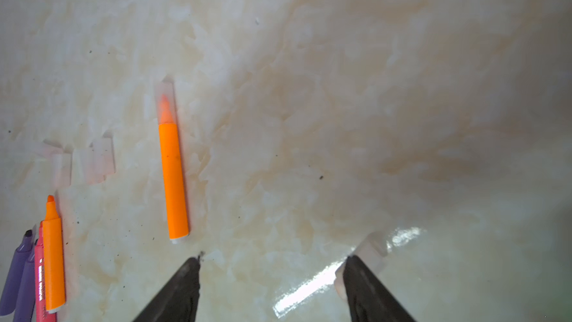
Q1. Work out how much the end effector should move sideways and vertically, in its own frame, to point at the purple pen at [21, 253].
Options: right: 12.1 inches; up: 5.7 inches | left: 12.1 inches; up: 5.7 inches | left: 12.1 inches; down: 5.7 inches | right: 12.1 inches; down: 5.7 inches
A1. left: 12.1 inches; down: 5.7 inches

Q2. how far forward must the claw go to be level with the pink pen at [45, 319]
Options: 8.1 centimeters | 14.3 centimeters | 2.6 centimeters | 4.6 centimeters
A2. 8.1 centimeters

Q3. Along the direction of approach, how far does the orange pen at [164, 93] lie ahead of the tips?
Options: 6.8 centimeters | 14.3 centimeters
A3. 14.3 centimeters

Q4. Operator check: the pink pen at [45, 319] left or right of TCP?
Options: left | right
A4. left

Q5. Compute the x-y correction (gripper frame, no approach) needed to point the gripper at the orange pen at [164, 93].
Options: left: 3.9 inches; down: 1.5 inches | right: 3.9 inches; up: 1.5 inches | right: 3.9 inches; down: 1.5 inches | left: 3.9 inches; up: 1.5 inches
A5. left: 3.9 inches; up: 1.5 inches

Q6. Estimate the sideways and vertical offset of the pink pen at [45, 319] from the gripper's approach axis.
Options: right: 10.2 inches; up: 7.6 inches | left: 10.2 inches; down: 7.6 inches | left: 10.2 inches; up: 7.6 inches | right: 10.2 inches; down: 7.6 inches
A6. left: 10.2 inches; down: 7.6 inches

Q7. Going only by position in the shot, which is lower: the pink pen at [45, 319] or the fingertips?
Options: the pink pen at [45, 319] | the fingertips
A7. the pink pen at [45, 319]

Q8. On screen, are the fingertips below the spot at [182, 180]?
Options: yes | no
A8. yes

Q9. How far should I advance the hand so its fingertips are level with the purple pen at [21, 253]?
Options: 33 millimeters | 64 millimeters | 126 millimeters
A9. 126 millimeters

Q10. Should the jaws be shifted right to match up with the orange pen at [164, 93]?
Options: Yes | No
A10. No

